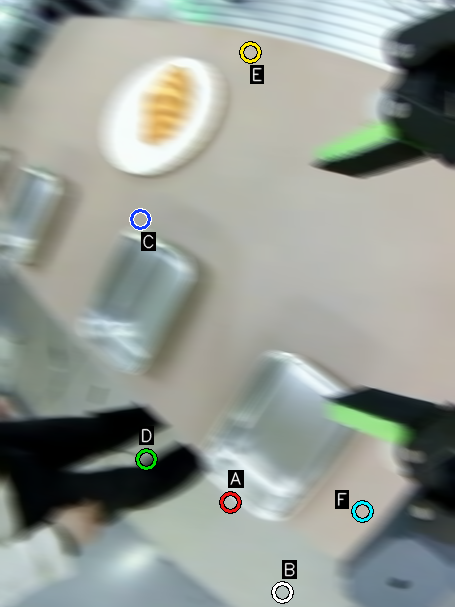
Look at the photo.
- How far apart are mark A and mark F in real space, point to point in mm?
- 1193 mm
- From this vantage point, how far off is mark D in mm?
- 1623 mm
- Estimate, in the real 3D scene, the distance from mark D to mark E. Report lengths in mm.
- 1604 mm
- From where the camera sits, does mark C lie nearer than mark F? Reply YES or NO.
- NO
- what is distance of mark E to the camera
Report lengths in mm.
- 533 mm
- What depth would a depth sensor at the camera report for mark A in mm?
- 1450 mm
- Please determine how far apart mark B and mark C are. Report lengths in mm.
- 1584 mm
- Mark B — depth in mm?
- 1311 mm
